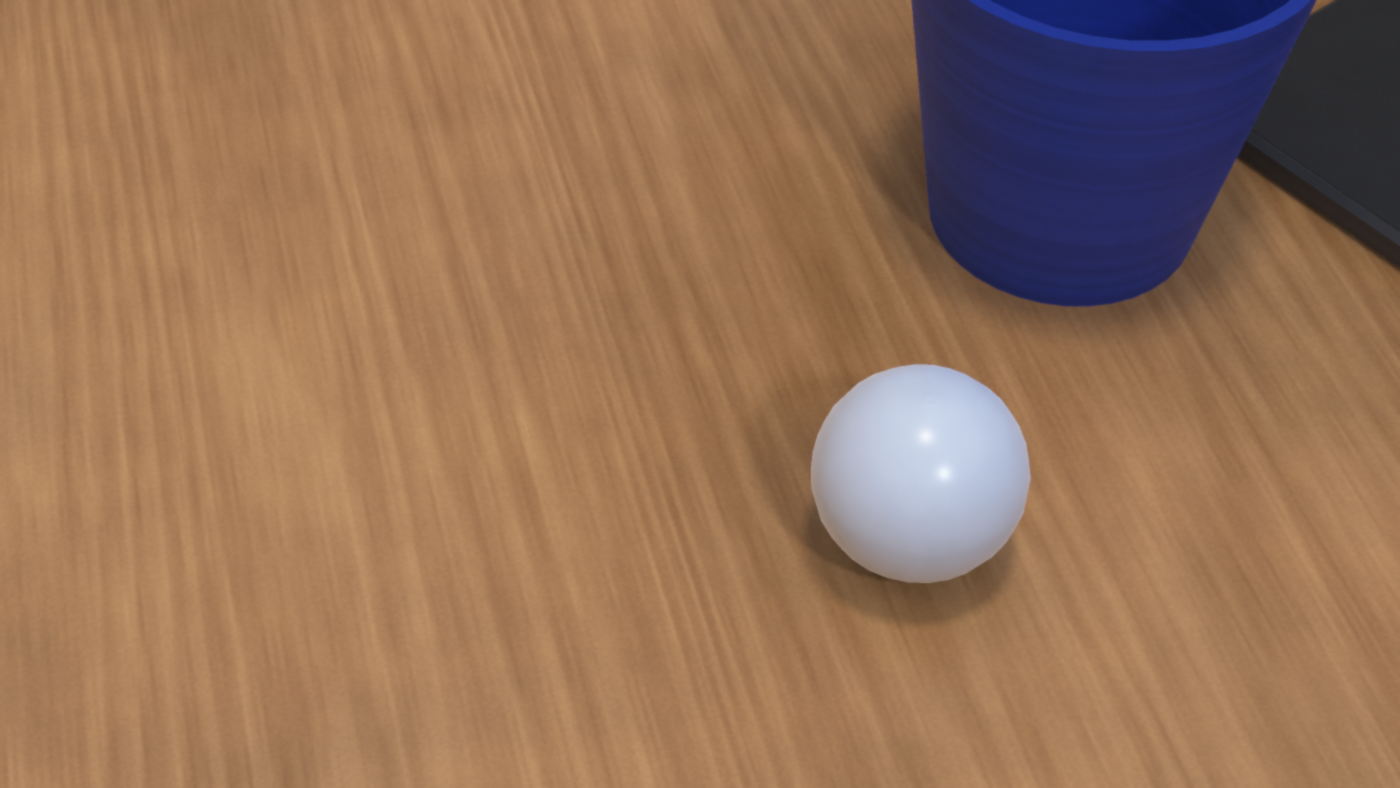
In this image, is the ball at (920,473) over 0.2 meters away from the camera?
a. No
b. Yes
b

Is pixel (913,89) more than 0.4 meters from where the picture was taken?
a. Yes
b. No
a

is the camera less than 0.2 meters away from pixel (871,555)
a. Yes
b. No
b

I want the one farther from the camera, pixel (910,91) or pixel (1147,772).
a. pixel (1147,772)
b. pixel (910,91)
b

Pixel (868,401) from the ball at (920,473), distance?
0.017 meters

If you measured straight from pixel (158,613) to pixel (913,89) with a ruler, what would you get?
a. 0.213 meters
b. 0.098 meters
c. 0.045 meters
a

